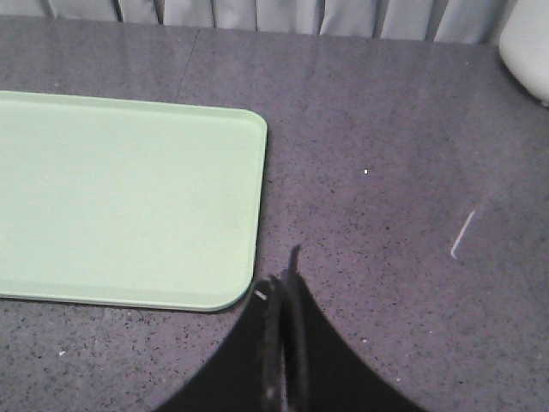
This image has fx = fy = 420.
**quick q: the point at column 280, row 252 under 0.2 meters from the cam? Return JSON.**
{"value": false}

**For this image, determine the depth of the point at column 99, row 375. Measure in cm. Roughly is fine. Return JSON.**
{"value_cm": 29}

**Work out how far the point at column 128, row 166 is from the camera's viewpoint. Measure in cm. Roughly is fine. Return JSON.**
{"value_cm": 43}

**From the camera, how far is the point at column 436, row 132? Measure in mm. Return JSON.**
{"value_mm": 509}

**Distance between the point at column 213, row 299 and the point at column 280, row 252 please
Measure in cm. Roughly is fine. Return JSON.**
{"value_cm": 7}

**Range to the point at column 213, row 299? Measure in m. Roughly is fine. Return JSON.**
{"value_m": 0.33}

